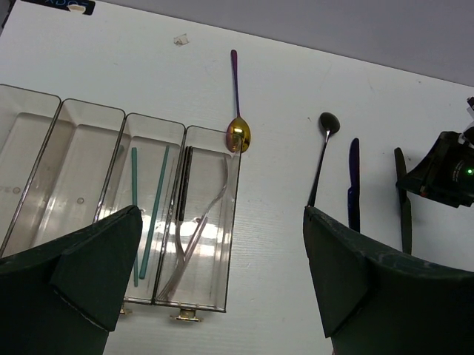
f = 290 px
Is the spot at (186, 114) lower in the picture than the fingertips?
no
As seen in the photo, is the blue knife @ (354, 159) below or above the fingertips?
above
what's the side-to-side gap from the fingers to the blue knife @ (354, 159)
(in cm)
21.7 to the right
